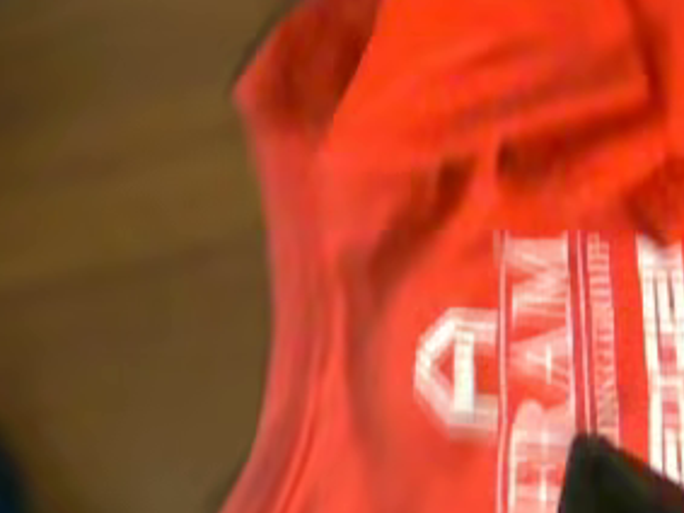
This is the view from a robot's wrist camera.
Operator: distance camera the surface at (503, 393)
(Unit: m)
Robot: about 0.298 metres
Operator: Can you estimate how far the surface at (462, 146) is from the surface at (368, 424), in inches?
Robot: about 4.4 inches
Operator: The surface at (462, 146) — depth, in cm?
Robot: about 30.6 centimetres
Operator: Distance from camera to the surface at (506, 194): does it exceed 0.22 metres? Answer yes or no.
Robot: yes
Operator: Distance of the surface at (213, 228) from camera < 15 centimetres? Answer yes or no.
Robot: no
